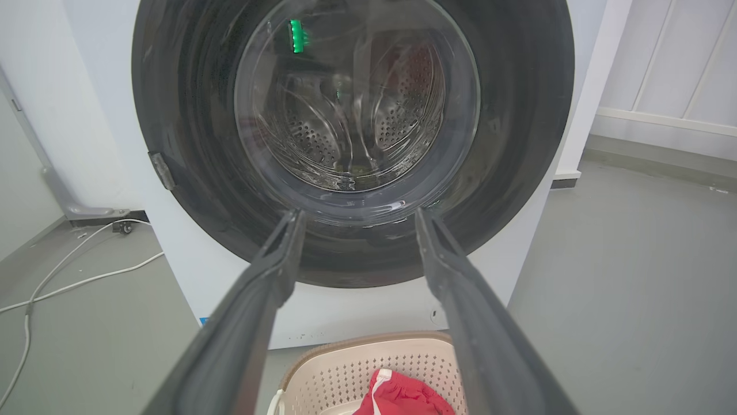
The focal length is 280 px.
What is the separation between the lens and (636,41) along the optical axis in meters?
1.228

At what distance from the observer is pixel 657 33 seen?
1.164 meters

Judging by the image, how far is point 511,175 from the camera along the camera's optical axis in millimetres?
368

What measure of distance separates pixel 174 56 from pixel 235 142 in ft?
0.361

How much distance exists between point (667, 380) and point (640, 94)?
4.547 ft

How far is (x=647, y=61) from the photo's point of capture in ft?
4.053

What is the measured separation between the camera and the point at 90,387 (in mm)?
543

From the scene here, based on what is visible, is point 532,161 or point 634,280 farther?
point 634,280

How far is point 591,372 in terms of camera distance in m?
0.541

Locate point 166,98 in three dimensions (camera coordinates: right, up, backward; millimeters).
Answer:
(-212, 107, -299)

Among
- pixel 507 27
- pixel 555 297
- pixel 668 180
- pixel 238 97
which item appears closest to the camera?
pixel 507 27

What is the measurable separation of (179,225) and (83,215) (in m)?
0.929

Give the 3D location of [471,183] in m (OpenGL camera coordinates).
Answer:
(0.145, 0.021, -0.387)

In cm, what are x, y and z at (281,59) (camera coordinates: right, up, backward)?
(-10.2, 17.1, -34.5)

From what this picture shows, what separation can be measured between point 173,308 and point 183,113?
61.7 centimetres

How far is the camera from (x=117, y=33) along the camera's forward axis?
285 millimetres

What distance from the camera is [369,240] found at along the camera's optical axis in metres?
0.420

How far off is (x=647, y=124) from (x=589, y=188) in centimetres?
60.6

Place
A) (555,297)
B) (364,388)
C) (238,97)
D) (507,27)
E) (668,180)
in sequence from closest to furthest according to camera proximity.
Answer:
(507,27)
(238,97)
(364,388)
(555,297)
(668,180)

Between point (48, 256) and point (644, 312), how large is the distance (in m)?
1.736

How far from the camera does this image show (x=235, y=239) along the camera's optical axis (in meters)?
0.387

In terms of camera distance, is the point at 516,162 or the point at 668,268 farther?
the point at 668,268

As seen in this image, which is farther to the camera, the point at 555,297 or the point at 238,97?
the point at 555,297
